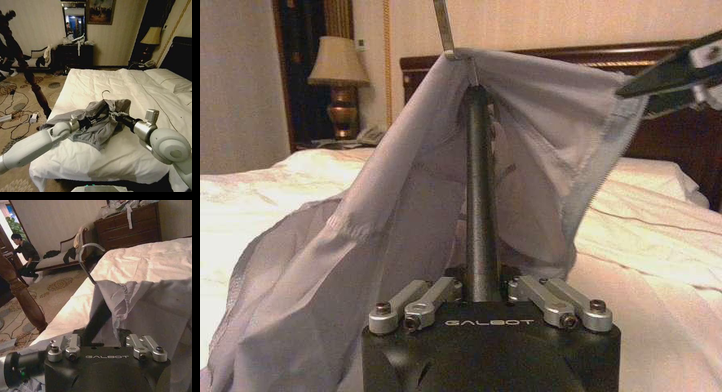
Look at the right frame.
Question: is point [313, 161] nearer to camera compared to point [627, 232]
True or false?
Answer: False

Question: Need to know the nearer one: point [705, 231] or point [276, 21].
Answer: point [705, 231]

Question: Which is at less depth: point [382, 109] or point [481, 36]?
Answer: point [481, 36]

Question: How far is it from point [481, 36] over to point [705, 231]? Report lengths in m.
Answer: 1.71

